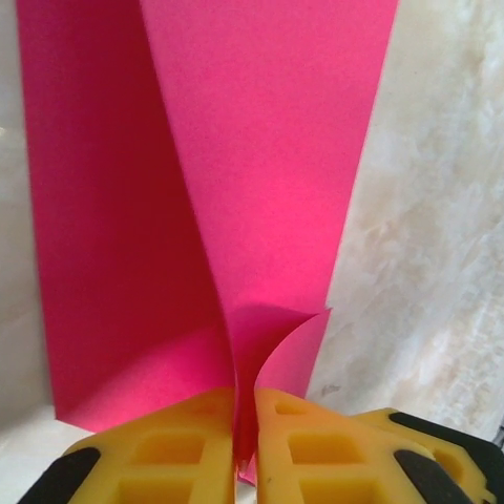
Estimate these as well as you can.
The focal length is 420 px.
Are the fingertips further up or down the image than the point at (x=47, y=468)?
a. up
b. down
a
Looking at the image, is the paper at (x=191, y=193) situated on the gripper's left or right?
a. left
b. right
a
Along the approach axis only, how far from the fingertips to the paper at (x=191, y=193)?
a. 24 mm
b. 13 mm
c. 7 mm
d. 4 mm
a
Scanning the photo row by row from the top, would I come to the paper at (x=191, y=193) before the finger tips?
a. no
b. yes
b
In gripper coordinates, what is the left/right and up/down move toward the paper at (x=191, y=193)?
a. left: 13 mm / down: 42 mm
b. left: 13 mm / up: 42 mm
b
